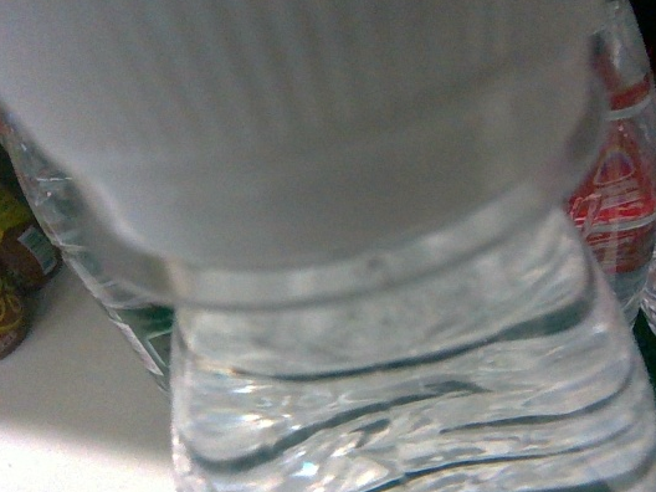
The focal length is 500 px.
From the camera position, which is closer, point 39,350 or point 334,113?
point 334,113

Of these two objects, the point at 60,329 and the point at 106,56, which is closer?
the point at 106,56

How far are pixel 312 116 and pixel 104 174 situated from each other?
0.08 m

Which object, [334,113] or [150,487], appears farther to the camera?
[150,487]

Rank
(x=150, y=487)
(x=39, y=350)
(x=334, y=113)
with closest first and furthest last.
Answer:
1. (x=334, y=113)
2. (x=150, y=487)
3. (x=39, y=350)

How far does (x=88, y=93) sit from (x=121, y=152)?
0.03m

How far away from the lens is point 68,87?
206 millimetres

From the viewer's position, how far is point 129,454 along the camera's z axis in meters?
0.26

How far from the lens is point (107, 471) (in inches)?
10.16

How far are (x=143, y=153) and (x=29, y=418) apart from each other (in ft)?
0.63

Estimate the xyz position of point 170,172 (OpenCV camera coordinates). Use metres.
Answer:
(-0.064, -0.030, 0.211)

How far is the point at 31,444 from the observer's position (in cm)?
28.3

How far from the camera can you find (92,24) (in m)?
0.20

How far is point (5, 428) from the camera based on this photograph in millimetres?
296

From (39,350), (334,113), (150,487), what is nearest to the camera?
(334,113)

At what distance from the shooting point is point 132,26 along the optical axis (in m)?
0.20

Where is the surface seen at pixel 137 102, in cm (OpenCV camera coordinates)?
(-7.6, -5.7, 20.8)

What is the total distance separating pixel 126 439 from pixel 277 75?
20.7cm

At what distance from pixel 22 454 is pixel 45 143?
7.47 inches

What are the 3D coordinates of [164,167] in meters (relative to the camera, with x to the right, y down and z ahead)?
(-0.067, -0.032, 0.211)

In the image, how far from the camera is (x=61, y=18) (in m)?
0.20

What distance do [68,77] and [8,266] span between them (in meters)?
0.20

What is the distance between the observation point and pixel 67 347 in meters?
0.34
